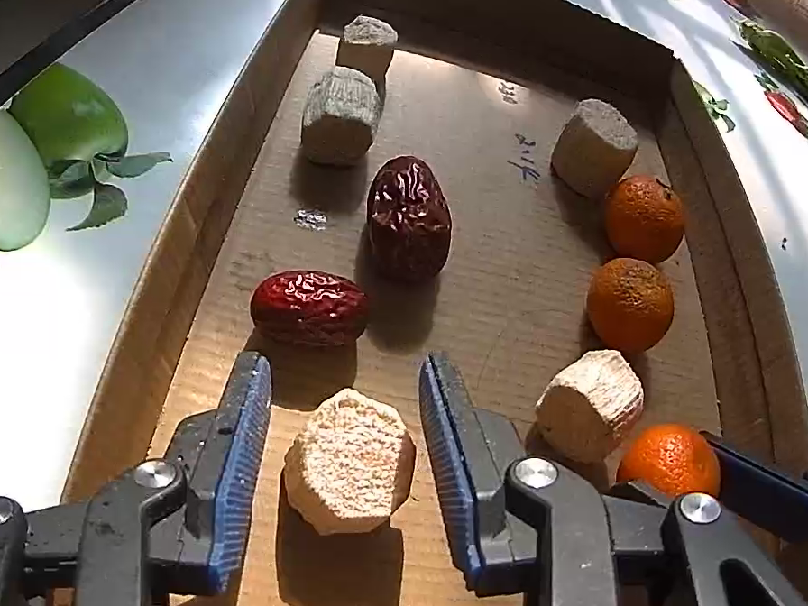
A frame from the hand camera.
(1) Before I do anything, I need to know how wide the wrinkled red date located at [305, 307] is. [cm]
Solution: 2.0cm.
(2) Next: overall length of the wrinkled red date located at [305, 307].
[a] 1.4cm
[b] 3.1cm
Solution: b
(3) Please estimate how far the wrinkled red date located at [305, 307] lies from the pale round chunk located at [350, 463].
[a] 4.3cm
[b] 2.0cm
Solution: a
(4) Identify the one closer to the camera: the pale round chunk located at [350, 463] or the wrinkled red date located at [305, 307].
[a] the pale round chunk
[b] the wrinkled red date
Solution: a
